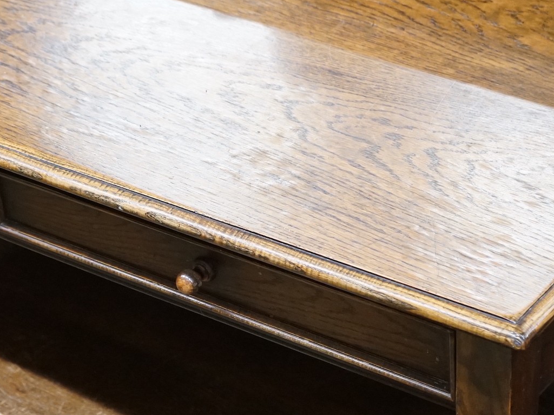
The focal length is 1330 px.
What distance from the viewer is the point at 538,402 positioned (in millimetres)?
1628

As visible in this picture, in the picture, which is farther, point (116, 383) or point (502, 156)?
point (116, 383)

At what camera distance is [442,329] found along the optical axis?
1.55 metres

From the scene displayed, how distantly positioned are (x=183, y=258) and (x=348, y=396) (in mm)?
560

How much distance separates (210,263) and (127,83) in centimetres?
34

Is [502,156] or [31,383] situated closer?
[502,156]

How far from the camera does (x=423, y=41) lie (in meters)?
1.98

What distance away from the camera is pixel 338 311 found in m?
1.65

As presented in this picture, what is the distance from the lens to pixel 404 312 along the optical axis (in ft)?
4.99

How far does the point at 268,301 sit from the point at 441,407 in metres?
0.59

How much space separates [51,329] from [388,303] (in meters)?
1.03

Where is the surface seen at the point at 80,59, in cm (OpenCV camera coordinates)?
(-29, -22, 198)

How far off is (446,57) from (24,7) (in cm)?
68

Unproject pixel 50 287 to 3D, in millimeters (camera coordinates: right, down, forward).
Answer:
(-431, 152, 2506)

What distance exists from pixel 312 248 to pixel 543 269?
0.26 metres

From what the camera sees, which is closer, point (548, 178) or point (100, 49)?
point (548, 178)

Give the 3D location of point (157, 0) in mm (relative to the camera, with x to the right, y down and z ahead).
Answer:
(-190, -330, 2124)

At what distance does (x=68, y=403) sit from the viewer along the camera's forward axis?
222 cm

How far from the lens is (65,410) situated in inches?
86.7

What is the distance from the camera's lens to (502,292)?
149 cm

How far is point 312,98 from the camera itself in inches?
73.4
